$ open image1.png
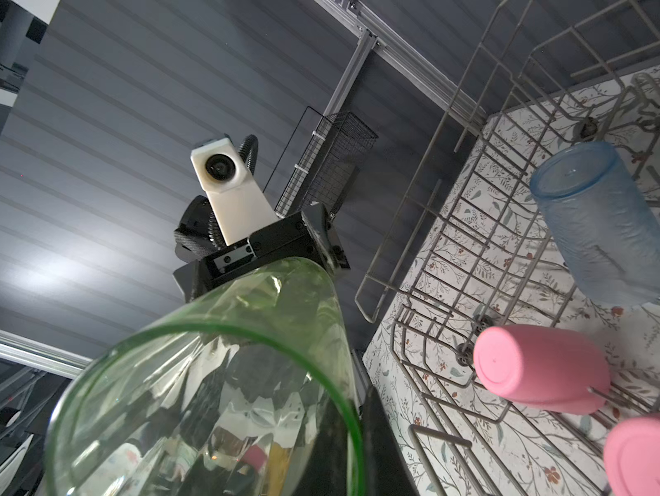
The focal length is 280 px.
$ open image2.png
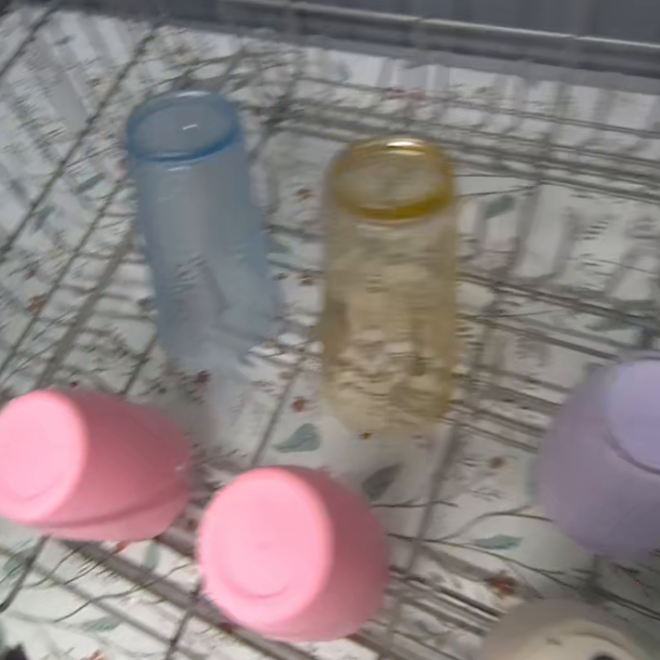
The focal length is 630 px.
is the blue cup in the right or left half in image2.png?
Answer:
left
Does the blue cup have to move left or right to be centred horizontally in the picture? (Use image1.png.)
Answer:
left
